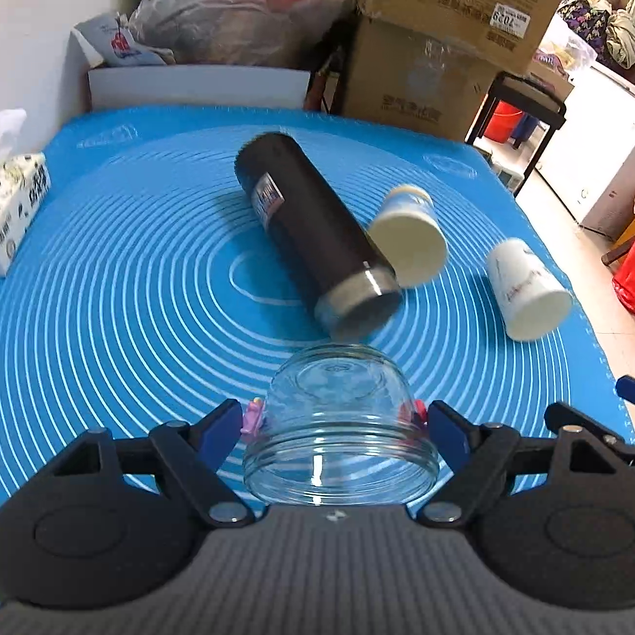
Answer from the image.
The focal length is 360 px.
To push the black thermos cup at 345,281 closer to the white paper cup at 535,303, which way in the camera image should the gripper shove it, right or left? Right.
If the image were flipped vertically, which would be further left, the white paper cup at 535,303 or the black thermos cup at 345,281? The black thermos cup.
